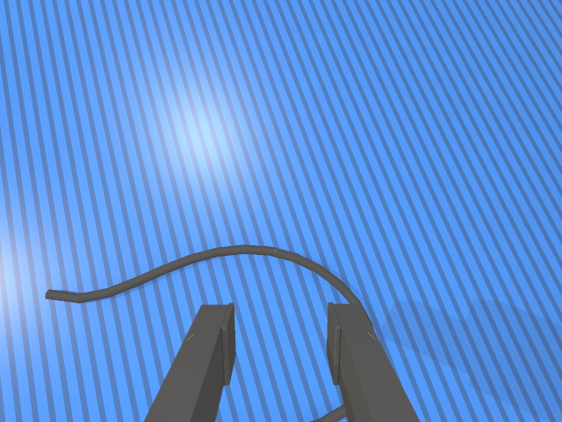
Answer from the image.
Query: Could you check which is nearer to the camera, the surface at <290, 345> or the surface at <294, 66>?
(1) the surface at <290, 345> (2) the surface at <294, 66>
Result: (1)
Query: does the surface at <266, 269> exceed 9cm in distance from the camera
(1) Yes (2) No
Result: (1)
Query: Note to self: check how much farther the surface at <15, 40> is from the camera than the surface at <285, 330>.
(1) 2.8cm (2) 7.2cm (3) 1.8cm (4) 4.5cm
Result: (4)
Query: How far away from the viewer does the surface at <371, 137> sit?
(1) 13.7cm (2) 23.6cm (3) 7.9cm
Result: (2)
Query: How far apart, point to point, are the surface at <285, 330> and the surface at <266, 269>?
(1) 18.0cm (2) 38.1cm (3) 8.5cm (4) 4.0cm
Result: (4)
